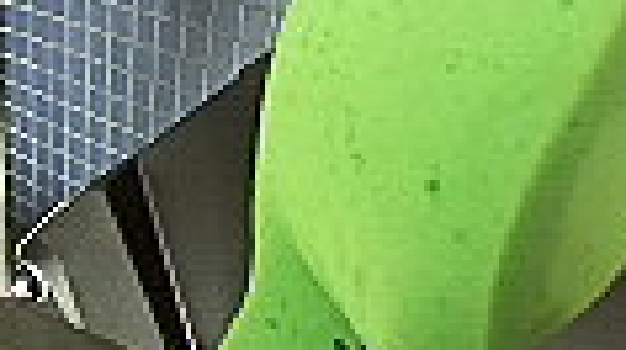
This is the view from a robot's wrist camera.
What's the depth of the spot at [198, 161] in this frame in millimeters? Answer: approx. 457 mm
What's the depth of the spot at [61, 241] in this frame in millimeters? Answer: approx. 530 mm
What's the depth of the spot at [34, 34] in this frame in millimeters? Answer: approx. 880 mm
What's the depth of the spot at [193, 7] in this frame in millimeters? Answer: approx. 691 mm
What's the depth of the spot at [214, 119] in this frame in millimeters? Answer: approx. 441 mm
